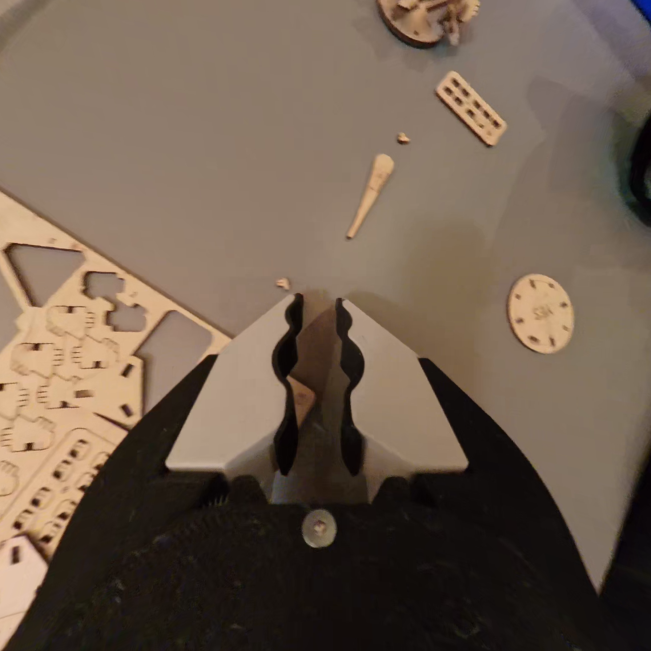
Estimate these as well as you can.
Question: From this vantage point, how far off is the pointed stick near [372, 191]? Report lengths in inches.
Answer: Approximately 6.8 inches.

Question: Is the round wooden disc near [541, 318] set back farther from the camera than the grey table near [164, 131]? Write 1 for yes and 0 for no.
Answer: 1

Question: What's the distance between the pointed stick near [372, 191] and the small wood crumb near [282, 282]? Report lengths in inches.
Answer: Approximately 3.1 inches.

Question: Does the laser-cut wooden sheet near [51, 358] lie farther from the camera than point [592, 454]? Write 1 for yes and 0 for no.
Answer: 0

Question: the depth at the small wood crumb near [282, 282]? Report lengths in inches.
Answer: 6.1 inches, roughly.

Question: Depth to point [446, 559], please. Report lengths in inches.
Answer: I'd say 1.8 inches.

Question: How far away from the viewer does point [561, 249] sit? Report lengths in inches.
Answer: Roughly 8.3 inches from the viewpoint.

